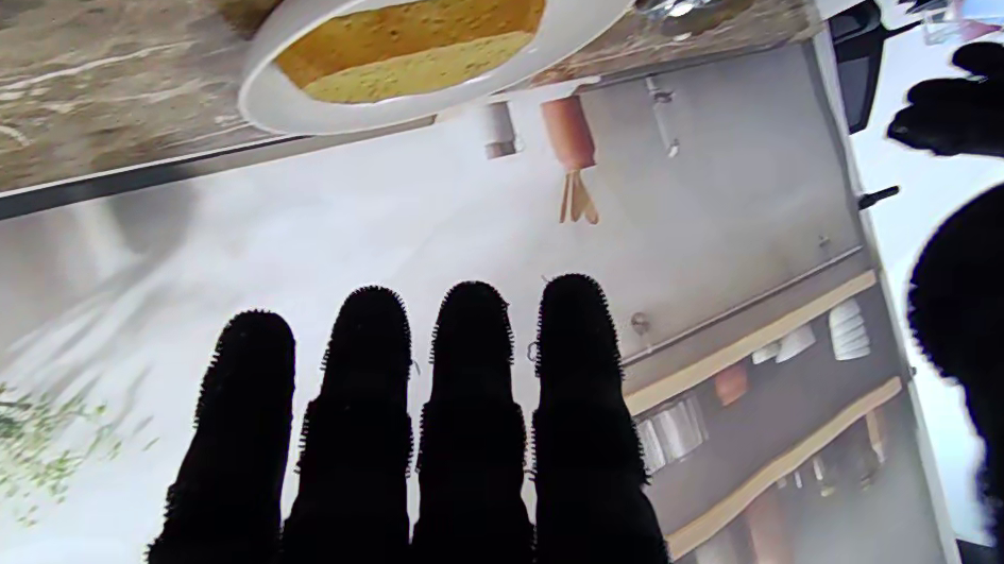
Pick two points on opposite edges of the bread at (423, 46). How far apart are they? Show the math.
Real size: about 16.0 cm
Endpoints: (284, 73), (537, 24)
Apparent size = sqrt((537 - 284)^2 + (73 - 24)^2) = 258 px
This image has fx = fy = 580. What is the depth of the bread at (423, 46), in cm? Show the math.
Depth = focal length * real size / apparent size = 580 * 16.0 / 258 = 36.0 cm
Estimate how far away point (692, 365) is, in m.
0.833
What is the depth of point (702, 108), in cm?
91.1
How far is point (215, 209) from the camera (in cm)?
62.8
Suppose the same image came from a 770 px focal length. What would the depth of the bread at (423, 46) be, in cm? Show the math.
Depth = focal length * real size / apparent size = 770 * 16.0 / 258 = 47.8 cm
